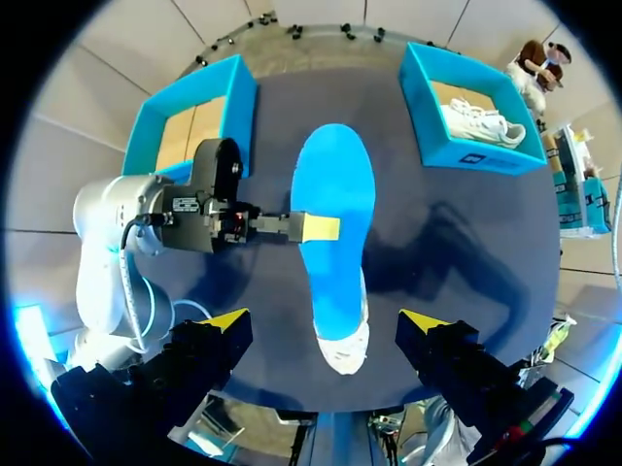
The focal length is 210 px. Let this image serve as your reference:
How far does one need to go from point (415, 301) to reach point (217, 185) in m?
0.440

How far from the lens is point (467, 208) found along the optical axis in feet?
1.354

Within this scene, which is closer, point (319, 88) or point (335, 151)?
point (335, 151)

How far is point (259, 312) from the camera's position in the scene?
1.440ft

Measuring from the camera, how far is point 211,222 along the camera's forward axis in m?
0.150

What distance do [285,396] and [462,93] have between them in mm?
1032

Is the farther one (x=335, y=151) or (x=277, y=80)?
(x=277, y=80)

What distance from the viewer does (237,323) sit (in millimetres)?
86

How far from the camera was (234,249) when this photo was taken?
0.444m

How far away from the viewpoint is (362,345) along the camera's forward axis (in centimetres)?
32.9

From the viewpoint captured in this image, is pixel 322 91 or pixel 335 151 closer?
pixel 335 151

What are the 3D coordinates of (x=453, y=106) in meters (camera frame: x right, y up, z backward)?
(0.305, 0.317, -0.339)

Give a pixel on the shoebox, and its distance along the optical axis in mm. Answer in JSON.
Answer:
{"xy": [476, 154], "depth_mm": 319}

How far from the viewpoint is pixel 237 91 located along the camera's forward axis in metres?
0.335

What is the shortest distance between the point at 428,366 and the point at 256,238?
0.427 meters

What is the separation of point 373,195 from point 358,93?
15.82 inches

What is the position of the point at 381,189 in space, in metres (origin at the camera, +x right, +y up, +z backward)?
(0.123, 0.108, -0.427)

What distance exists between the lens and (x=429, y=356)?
0.068m
